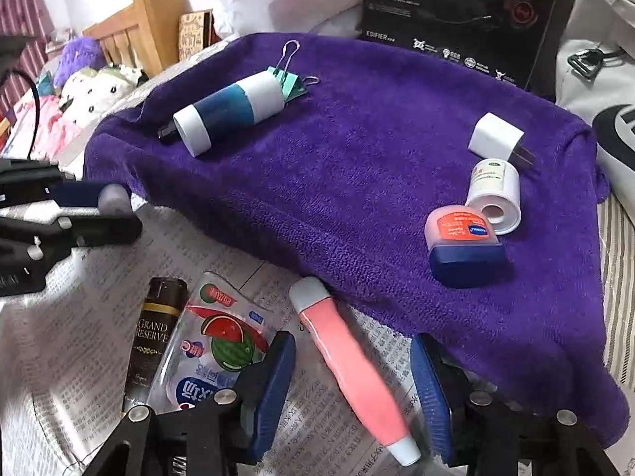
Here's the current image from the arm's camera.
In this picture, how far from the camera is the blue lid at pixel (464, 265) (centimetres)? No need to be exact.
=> Around 12 cm
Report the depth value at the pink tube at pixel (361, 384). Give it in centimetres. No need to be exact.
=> Around 11 cm
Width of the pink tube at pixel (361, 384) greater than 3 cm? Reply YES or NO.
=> NO
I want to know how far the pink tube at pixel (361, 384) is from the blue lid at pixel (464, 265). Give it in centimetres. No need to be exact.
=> Around 6 cm
